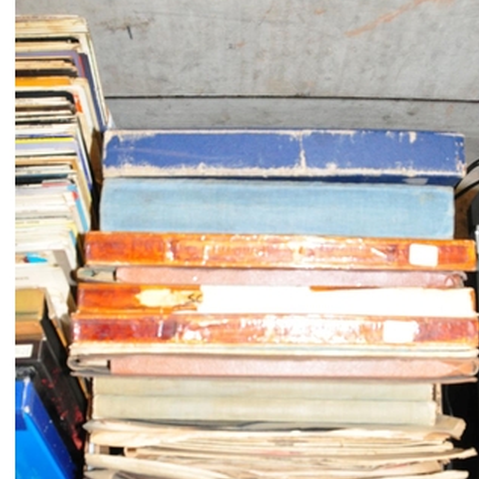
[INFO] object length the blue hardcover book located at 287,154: 299 millimetres
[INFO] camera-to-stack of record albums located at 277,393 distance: 663 millimetres
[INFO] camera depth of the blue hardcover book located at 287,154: 646 millimetres
